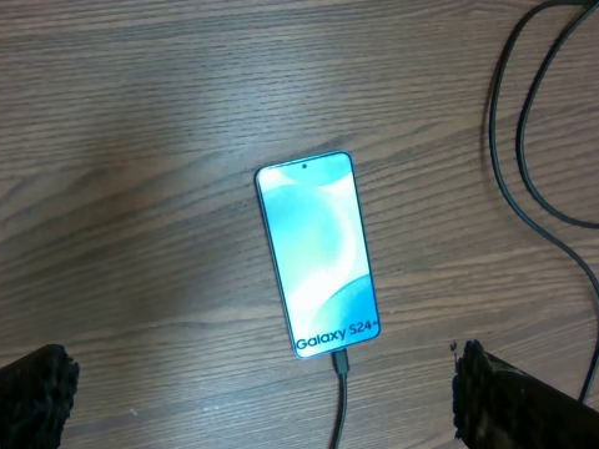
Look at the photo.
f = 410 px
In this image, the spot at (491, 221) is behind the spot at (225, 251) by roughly 5.5cm.
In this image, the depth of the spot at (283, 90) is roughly 30.0cm.
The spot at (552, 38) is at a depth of 34.8cm.
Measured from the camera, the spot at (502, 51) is 33.9cm away.
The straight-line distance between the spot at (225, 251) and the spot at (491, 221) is 23.0cm.
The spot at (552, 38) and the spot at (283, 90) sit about 23.2cm from each other.
